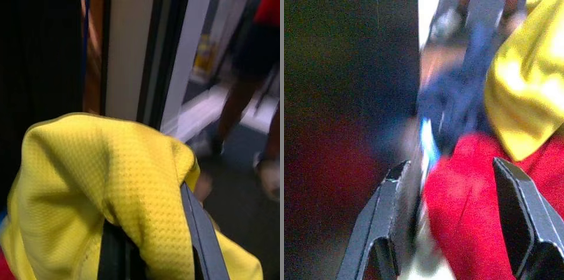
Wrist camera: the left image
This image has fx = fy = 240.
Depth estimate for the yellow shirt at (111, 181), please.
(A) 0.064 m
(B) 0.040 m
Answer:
(A) 0.064 m
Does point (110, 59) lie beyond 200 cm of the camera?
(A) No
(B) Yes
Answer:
(A) No
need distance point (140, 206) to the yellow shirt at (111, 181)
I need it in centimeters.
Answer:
1.1 cm
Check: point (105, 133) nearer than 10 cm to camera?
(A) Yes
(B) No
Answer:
(A) Yes
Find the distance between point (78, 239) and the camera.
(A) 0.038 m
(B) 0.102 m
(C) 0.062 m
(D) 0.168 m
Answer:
(B) 0.102 m
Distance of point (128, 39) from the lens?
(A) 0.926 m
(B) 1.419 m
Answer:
(A) 0.926 m
